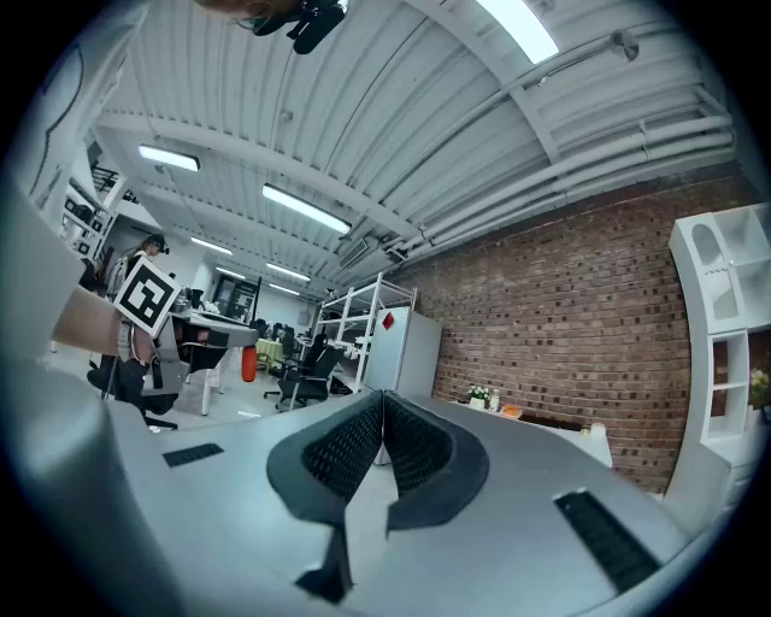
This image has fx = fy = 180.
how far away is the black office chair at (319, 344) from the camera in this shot 2.416 metres from the camera.
